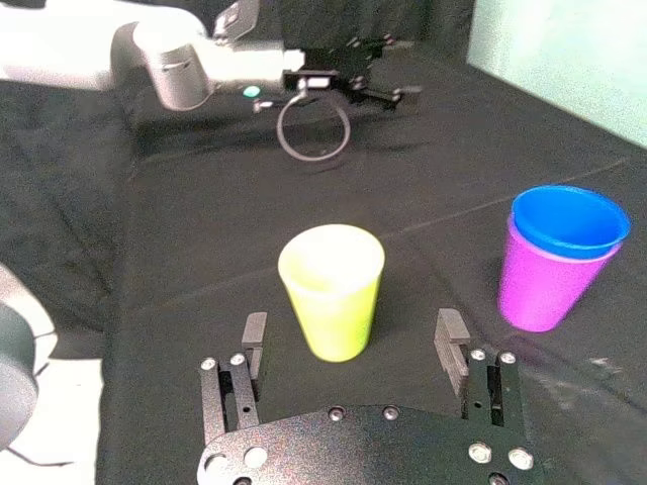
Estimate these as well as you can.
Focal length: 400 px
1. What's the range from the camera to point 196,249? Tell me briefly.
About 38.9 cm.
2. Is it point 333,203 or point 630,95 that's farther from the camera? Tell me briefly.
Point 630,95 is the more distant one.
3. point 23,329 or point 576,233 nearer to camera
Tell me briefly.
Point 576,233.
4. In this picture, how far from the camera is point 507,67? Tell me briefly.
Roughly 102.5 cm.
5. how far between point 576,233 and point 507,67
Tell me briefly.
That's roughly 92.8 cm.
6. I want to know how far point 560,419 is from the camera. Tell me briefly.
Close to 24.4 cm.
